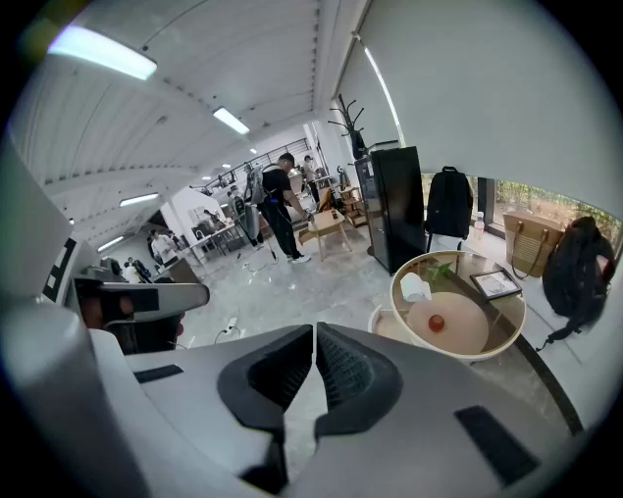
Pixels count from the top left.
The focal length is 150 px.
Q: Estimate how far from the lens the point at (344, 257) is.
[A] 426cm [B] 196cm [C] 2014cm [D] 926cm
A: B
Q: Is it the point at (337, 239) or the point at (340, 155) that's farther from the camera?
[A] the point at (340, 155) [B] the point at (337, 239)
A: A
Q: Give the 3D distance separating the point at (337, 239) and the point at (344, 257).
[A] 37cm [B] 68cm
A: B
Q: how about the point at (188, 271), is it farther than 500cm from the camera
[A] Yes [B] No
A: B
